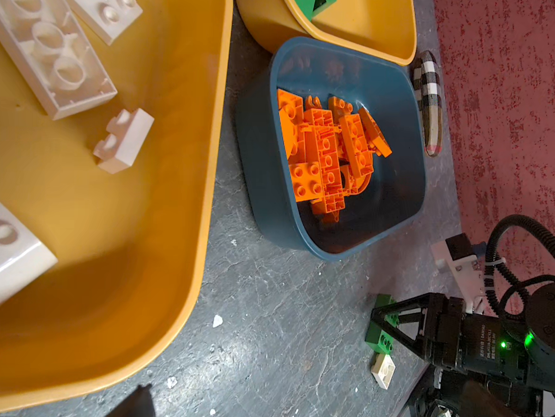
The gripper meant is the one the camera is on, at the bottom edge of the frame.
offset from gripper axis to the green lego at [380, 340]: Right 91 millimeters and down 208 millimeters.
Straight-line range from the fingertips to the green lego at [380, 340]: 318 millimeters.
